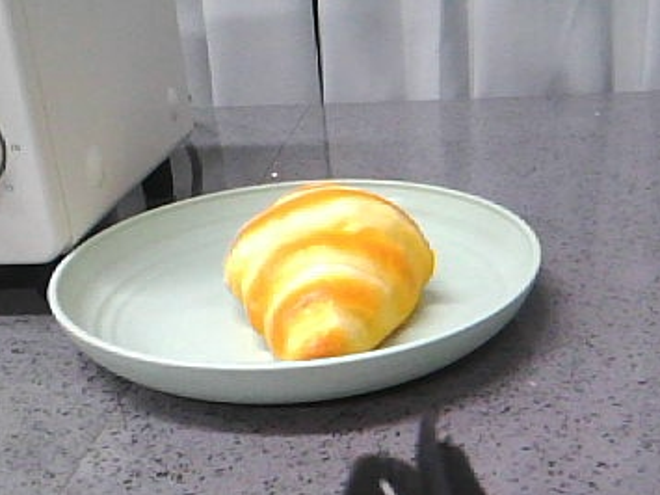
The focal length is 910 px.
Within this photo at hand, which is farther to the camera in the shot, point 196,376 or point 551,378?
point 551,378

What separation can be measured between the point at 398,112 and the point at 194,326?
39.0 cm

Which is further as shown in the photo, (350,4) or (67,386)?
(350,4)

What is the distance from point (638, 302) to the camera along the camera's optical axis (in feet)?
1.22

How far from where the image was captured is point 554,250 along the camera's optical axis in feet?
1.43

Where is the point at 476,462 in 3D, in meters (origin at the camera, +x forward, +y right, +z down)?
(0.278, 0.045, 0.066)

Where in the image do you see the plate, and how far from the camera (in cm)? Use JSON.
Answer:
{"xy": [142, 322], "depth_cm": 37.9}

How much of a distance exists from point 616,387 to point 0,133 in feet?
0.83

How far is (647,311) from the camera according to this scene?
36.4 centimetres

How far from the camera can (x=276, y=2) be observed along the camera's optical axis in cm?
73.0

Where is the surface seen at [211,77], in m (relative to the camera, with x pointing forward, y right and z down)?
(0.761, -0.096, -0.139)

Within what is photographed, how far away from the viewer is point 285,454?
292mm

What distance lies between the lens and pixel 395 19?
73.1cm

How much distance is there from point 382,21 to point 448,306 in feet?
1.35

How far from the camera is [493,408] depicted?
0.30 metres

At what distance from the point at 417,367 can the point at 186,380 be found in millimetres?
75

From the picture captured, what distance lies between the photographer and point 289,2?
72.9 cm

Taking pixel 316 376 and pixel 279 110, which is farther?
pixel 279 110
